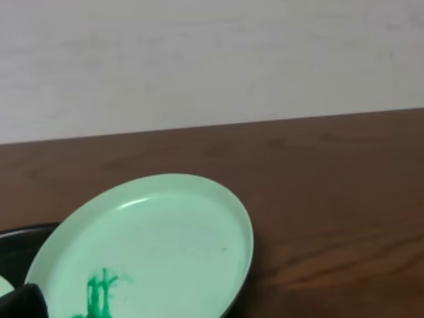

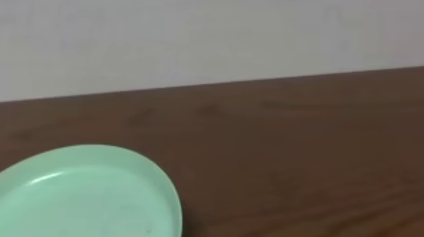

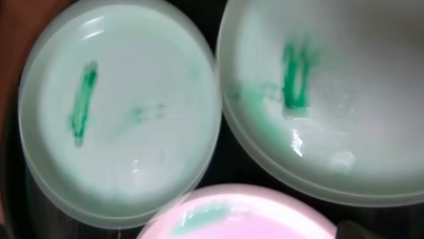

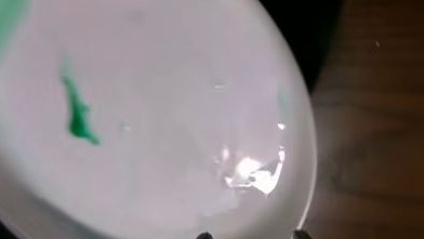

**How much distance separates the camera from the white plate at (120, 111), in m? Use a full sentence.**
The camera is separated from the white plate at (120, 111) by 0.185 metres.

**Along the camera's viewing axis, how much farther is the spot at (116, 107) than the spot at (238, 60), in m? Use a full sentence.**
Measured from the camera, the spot at (116, 107) sits behind the spot at (238, 60) by 0.027 metres.

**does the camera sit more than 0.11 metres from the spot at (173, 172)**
yes

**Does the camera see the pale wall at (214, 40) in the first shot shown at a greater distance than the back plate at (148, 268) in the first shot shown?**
yes

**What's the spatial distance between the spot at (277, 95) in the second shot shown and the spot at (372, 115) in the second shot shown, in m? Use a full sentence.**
The straight-line distance between the spot at (277, 95) in the second shot shown and the spot at (372, 115) in the second shot shown is 0.120 metres.

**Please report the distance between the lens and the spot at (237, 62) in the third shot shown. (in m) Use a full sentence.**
The spot at (237, 62) in the third shot shown is at a depth of 0.258 metres.

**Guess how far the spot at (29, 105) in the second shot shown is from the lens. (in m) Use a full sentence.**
Along the camera's viewing axis, the spot at (29, 105) in the second shot shown is 0.596 metres out.

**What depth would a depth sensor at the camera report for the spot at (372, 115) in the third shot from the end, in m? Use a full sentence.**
The distance between the lens and the spot at (372, 115) in the third shot from the end is 0.556 metres.

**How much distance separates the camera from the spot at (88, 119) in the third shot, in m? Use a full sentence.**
The spot at (88, 119) in the third shot has a depth from the camera of 0.295 metres.

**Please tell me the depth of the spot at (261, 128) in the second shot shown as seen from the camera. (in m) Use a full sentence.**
The picture puts the spot at (261, 128) in the second shot shown at a depth of 0.526 metres.

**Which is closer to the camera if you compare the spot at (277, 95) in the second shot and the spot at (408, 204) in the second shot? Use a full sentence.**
Of the spot at (277, 95) in the second shot and the spot at (408, 204) in the second shot, nearest the camera position is the spot at (408, 204) in the second shot.

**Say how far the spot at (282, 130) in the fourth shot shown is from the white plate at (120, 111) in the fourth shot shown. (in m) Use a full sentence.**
The actual distance between the spot at (282, 130) in the fourth shot shown and the white plate at (120, 111) in the fourth shot shown is close to 0.083 metres.

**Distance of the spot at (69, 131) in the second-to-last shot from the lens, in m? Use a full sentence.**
The spot at (69, 131) in the second-to-last shot sits 0.297 metres from the camera.

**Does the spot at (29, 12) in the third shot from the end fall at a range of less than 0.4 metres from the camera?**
no

